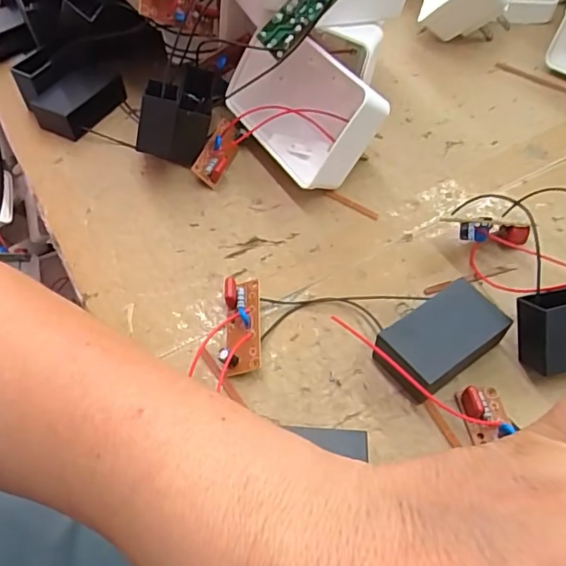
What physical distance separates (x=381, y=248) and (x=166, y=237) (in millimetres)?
107

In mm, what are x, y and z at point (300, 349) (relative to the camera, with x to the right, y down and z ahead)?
(8, 29, 226)

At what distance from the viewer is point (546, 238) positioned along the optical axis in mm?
265

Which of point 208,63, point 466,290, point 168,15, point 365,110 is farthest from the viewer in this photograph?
point 208,63

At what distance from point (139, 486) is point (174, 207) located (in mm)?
172

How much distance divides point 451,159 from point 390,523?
0.229m

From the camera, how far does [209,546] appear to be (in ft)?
0.400

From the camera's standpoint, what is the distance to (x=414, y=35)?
0.373m

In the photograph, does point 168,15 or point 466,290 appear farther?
point 168,15

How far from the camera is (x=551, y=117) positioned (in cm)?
31.7

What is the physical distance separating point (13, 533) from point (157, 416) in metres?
0.273

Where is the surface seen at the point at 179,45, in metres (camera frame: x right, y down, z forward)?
(-0.063, -0.144, 0.319)

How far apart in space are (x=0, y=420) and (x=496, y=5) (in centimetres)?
35.0

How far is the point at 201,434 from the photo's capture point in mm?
140

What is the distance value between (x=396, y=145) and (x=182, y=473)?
0.235 metres

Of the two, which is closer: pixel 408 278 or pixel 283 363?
pixel 283 363

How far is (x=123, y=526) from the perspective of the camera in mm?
133

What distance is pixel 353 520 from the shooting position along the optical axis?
0.395 ft

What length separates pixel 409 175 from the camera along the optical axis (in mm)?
289

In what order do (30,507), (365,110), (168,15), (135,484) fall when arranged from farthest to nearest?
(30,507) > (168,15) > (365,110) > (135,484)

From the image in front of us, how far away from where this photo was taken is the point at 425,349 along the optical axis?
0.206 m

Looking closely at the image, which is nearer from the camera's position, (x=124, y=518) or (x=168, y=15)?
(x=124, y=518)

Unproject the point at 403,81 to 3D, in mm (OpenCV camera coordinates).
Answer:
(77, -129, 340)
